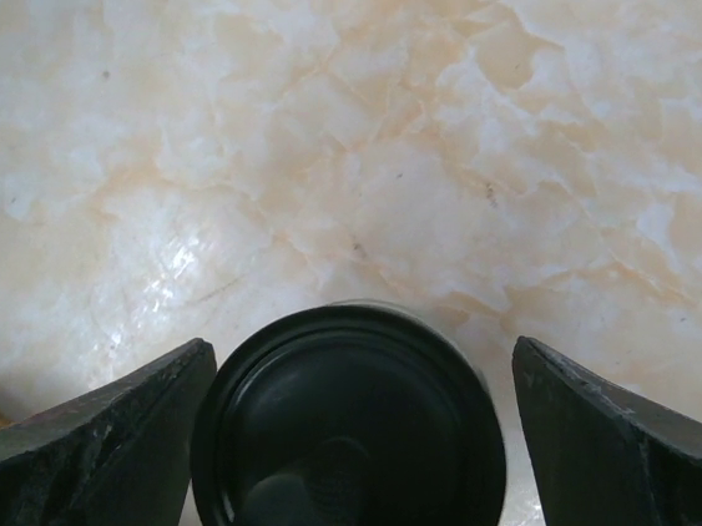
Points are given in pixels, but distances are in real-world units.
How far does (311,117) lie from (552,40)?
0.102 meters

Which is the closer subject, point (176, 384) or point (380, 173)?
point (176, 384)

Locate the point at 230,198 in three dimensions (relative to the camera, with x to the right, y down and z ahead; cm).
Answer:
(-5.0, -2.7, 22.8)

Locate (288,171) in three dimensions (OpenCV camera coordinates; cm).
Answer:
(-2.5, -3.8, 22.5)

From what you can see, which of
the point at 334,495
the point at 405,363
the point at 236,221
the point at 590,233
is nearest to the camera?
the point at 334,495

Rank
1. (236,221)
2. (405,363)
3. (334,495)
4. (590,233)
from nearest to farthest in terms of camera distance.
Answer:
(334,495) → (405,363) → (590,233) → (236,221)

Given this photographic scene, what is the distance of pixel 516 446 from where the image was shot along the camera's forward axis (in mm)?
200

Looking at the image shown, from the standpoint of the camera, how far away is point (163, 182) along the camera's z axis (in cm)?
23.4

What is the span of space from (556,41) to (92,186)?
0.203 metres

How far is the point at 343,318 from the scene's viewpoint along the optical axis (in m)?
0.105

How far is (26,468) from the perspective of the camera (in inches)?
2.70

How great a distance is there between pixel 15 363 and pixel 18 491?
201mm

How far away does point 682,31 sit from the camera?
0.669 feet

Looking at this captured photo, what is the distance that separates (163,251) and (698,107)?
221 mm

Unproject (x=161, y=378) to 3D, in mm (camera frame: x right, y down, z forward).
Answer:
(-38, 23, 111)

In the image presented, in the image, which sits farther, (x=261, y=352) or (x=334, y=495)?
(x=261, y=352)

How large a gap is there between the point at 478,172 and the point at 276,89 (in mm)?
91

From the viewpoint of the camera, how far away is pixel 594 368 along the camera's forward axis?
19.7cm

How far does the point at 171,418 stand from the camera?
11.5 centimetres

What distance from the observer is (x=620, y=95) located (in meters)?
0.206

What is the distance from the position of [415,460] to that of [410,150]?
5.74 inches

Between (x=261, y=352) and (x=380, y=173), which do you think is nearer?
(x=261, y=352)

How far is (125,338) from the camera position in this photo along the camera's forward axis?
230mm
